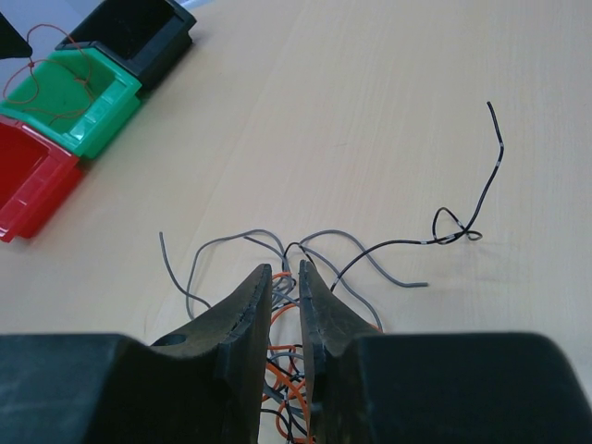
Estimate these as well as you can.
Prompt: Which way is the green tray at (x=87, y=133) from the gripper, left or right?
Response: left

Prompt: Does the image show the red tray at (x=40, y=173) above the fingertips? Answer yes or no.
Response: yes

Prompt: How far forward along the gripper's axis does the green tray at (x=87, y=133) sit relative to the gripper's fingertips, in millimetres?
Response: 278 mm

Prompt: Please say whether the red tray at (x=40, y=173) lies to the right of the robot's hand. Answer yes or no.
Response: no

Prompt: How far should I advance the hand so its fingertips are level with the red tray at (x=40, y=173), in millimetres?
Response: 228 mm

